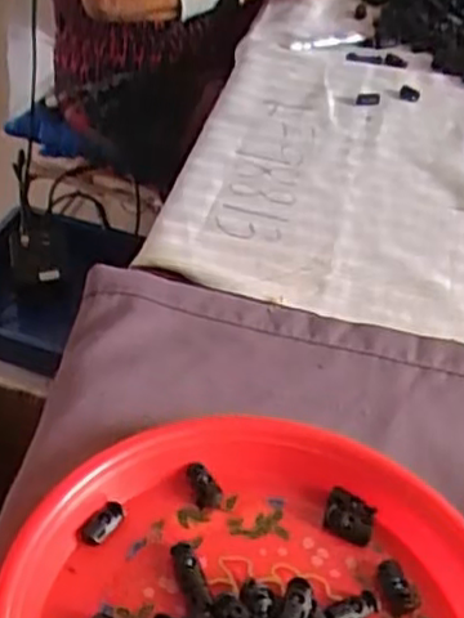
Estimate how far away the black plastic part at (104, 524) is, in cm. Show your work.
Opposite edges: (83, 543), (122, 504)
True size ≈ 3.1 cm
Apparent size = √((122 − 83)² + (543 − 504)²) = 55 px
Focal length ≈ 800 px
Depth = focal length × true size ÷ apparent size = 800 × 3.1 ÷ 55 = 45.1 cm
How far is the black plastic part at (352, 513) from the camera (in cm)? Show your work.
Opposite edges: (324, 505), (373, 529)
True size ≈ 3.1 cm
Apparent size = √((373 − 324)² + (529 − 505)²) = 55 px
Depth = focal length × true size ÷ apparent size = 800 × 3.1 ÷ 55 = 45.1 cm
